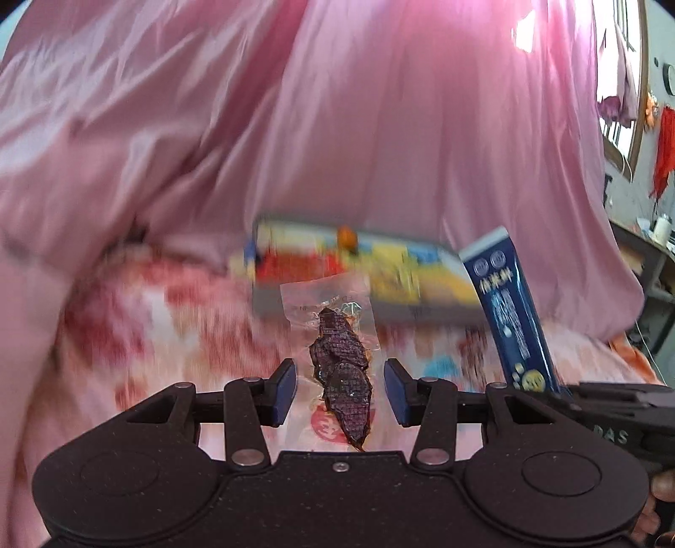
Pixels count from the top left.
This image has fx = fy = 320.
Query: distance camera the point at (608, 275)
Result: 54.6 centimeters.
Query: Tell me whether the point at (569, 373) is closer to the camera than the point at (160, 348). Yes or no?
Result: No.
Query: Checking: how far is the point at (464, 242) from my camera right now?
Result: 61.4 centimeters.
